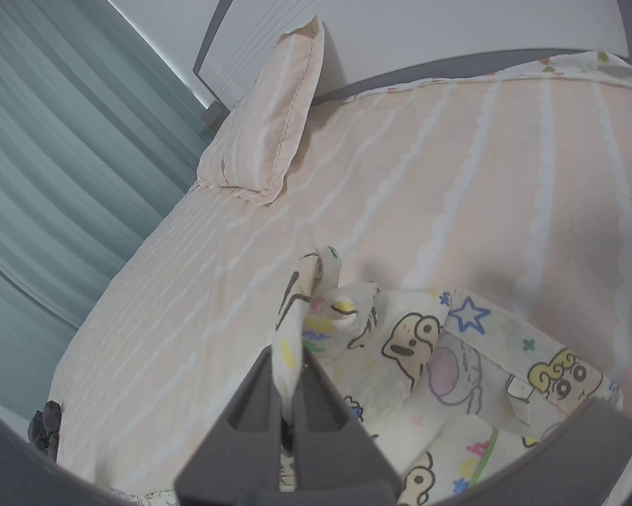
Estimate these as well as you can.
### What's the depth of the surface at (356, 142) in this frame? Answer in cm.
about 33.0 cm

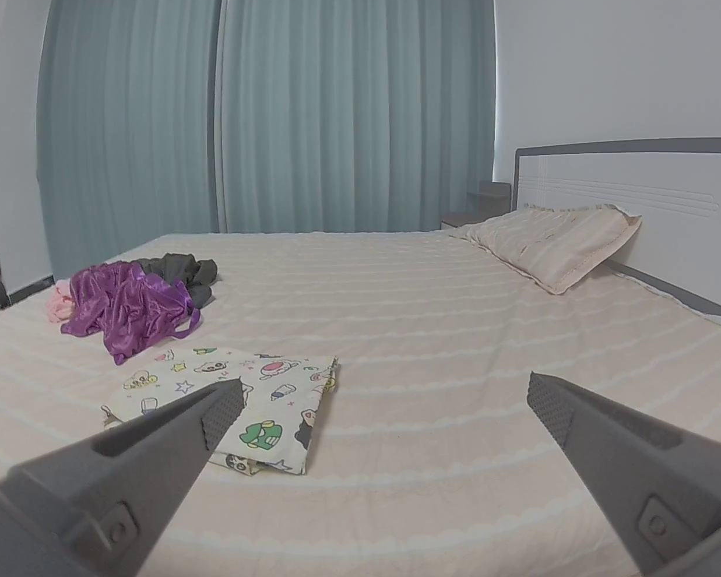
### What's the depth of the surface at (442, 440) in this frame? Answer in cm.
about 35.1 cm

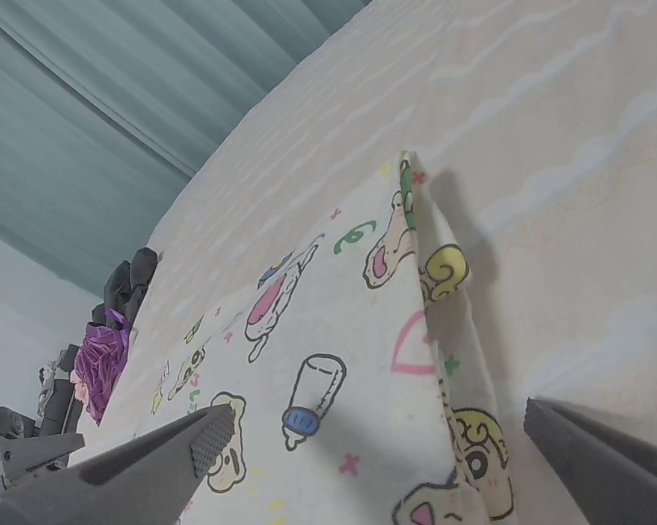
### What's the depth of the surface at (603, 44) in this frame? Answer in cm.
about 11.5 cm

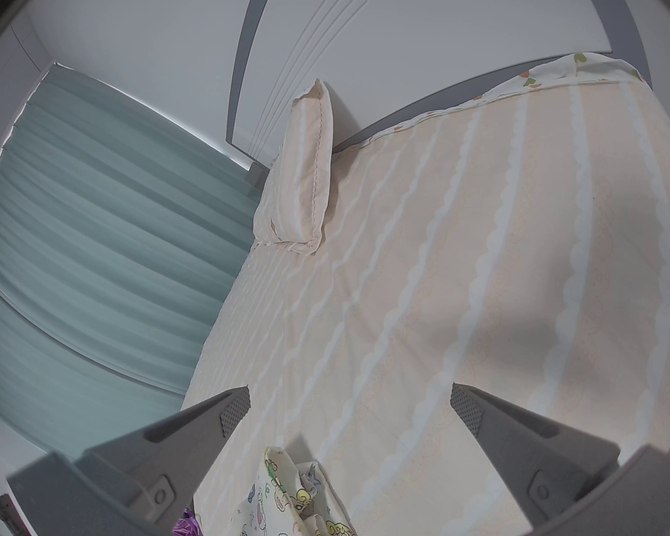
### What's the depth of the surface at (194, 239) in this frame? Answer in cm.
about 132.4 cm

